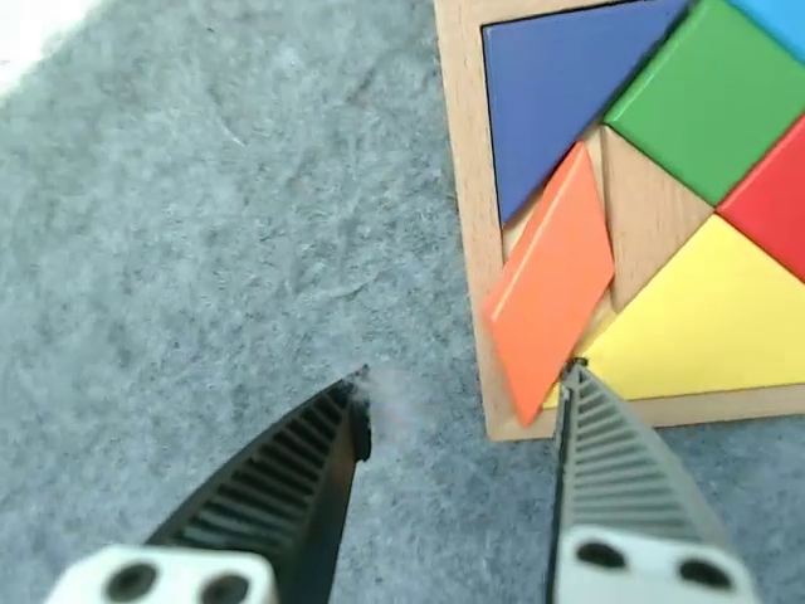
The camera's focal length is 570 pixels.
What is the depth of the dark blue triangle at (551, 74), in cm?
13.4
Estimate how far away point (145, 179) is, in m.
0.158
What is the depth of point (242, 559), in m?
0.075
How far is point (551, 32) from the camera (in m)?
0.134
